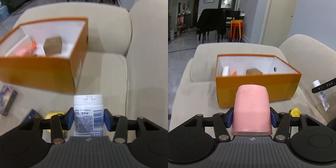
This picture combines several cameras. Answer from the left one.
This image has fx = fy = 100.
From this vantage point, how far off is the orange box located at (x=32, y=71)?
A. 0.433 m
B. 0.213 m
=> B
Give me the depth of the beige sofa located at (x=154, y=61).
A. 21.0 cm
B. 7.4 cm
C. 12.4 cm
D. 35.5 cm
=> A
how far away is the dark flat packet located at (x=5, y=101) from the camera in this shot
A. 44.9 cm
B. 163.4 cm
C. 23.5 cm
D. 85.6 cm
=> C
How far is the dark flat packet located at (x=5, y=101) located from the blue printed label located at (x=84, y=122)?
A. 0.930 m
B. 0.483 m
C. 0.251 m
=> C
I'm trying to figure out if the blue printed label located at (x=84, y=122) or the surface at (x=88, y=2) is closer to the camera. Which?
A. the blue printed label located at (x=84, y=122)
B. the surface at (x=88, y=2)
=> A
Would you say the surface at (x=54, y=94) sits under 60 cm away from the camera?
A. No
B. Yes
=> B
